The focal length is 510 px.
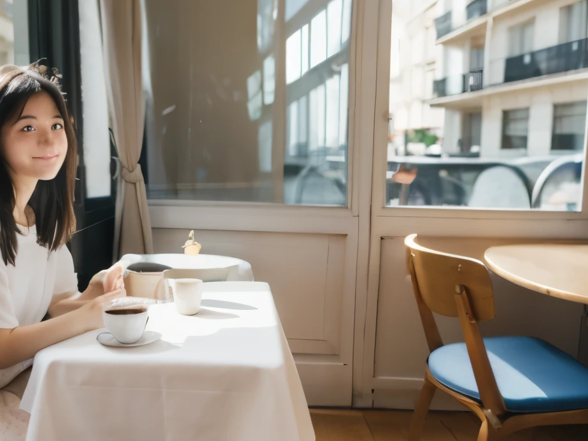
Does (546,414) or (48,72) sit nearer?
(546,414)

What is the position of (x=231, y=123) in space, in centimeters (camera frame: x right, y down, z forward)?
(-28, -44, 230)

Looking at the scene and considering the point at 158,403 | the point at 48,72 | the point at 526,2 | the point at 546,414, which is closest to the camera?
the point at 158,403

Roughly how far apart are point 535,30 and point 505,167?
60 cm

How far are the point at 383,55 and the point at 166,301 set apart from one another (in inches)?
58.5

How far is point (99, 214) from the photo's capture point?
6.83ft

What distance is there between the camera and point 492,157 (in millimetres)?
2295

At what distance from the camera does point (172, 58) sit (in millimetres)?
2263

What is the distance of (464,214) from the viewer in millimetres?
2255

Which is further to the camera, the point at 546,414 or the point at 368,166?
the point at 368,166

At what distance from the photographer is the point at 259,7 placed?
2.23 meters

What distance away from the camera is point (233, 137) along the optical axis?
2.31m

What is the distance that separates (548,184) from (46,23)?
2.18 meters

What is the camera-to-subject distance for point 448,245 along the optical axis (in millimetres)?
2267

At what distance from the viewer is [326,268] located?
7.54 feet

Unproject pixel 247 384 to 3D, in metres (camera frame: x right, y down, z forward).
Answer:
(-0.08, 0.27, 0.87)

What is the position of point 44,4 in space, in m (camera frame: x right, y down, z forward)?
(-0.92, -0.79, 1.82)

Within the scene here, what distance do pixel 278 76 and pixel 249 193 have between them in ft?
1.80

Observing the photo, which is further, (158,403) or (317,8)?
(317,8)

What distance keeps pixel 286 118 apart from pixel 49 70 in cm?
98

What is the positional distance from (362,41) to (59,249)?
153cm

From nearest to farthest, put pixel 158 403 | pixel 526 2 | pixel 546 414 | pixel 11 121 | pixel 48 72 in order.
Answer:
pixel 158 403, pixel 11 121, pixel 546 414, pixel 48 72, pixel 526 2

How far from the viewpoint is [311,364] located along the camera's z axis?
233cm
